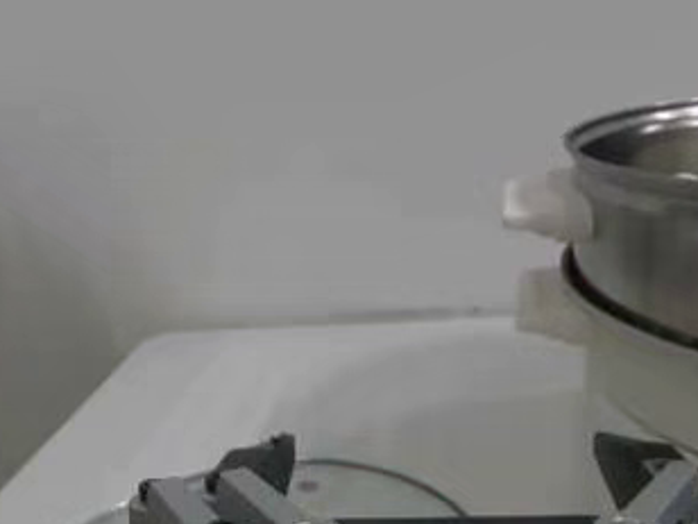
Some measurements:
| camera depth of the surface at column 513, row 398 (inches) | 23.0 |
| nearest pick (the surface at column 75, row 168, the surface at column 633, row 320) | surface at column 633, row 320 |
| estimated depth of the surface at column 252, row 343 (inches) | 29.3 |
